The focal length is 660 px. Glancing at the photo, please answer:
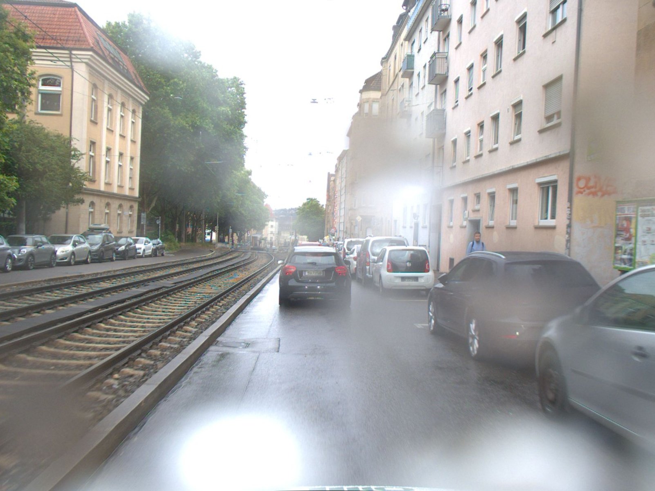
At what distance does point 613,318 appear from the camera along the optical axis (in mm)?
5027

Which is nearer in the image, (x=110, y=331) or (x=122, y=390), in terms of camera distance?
(x=122, y=390)

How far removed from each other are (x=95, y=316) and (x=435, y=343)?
602 centimetres

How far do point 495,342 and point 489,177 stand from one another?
17894mm

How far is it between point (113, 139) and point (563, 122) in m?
43.8

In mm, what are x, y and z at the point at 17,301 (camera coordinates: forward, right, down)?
(15027, -7051, 1219)

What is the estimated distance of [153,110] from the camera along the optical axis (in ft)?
213

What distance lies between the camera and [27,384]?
7048 mm

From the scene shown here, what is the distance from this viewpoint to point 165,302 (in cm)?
1628

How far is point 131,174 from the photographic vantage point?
60882 millimetres

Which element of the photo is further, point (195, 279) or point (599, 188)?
point (195, 279)

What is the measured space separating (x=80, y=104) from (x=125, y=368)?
43.5m

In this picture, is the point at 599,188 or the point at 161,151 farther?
the point at 161,151

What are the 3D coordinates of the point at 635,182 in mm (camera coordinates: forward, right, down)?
(13895, 6475, -1263)

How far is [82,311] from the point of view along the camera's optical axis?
12807 mm

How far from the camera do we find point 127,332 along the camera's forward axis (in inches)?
437

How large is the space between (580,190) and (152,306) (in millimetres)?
11141

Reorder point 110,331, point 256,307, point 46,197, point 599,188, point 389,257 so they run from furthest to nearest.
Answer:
point 46,197 → point 389,257 → point 599,188 → point 256,307 → point 110,331

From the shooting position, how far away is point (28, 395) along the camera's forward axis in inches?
260

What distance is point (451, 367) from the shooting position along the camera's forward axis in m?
8.31

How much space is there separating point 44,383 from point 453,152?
27.3m

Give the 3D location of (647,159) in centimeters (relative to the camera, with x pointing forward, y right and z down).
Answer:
(1357, 656, -168)

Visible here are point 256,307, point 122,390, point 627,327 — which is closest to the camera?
point 627,327
